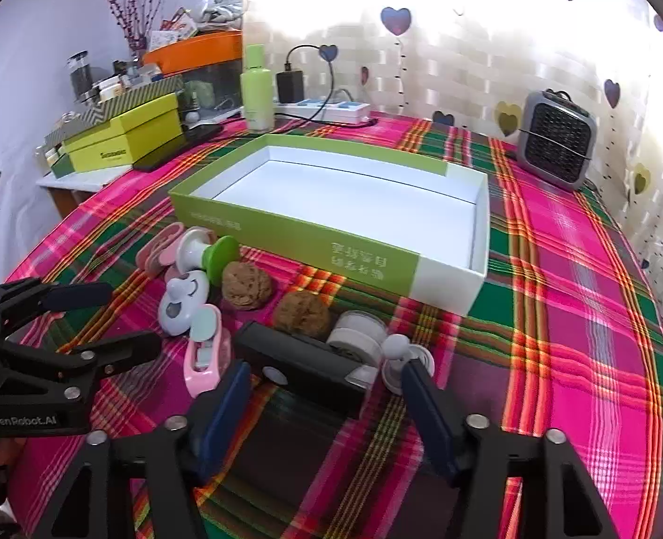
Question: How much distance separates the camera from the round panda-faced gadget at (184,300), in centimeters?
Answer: The depth is 14.6 cm.

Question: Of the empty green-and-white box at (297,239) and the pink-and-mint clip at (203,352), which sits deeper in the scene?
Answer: The empty green-and-white box is the farther one.

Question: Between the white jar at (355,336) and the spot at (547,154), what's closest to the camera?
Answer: The white jar at (355,336) is nearer.

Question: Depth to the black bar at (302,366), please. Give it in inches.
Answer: I'd say 4.4 in.

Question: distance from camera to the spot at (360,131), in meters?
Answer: Estimated at 0.408 m.

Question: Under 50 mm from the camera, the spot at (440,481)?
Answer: no

